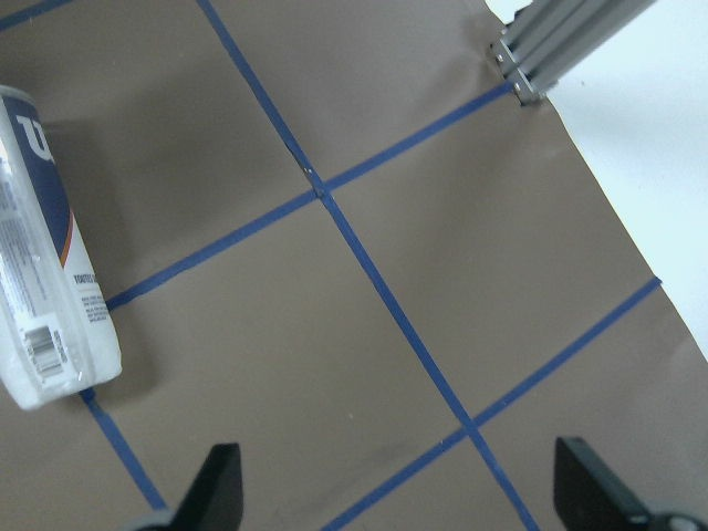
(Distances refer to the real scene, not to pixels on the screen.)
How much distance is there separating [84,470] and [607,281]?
473mm

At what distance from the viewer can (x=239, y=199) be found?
426mm

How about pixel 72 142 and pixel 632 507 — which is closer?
pixel 632 507

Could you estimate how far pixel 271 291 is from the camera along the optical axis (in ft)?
1.387

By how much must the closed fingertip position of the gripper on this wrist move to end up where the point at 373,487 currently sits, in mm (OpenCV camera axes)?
(3, 123, 261)

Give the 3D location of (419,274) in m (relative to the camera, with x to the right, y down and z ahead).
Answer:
(0.056, 0.007, 0.449)

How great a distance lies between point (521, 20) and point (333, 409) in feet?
1.206

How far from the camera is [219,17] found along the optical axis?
0.439 metres

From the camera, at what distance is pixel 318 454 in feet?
1.363

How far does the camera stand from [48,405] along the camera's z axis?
381 mm

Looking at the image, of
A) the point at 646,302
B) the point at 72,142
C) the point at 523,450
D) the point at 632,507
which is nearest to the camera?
the point at 632,507

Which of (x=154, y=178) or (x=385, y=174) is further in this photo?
(x=385, y=174)

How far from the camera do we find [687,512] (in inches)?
18.71

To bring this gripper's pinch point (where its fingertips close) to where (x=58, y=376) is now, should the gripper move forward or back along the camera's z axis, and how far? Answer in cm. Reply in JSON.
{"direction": "forward", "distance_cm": 16.0}

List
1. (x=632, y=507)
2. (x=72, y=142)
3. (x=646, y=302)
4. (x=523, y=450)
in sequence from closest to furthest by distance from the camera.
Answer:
(x=632, y=507), (x=72, y=142), (x=523, y=450), (x=646, y=302)

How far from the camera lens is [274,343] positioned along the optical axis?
418 millimetres

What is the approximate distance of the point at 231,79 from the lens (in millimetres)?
436

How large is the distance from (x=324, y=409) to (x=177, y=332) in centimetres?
13.3

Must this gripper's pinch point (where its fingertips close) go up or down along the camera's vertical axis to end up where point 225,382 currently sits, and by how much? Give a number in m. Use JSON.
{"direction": "down", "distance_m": 0.033}

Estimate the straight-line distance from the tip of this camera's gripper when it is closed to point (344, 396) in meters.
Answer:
0.270

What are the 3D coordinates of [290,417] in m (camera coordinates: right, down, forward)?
(-0.052, 0.121, 0.414)

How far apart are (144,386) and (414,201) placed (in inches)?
10.59

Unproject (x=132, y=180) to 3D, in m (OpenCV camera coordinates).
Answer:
(-0.179, -0.069, 0.411)

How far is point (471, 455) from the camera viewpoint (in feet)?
1.445

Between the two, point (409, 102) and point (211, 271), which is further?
point (409, 102)

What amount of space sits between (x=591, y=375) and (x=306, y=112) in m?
0.349

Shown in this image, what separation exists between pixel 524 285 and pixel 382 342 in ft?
0.470
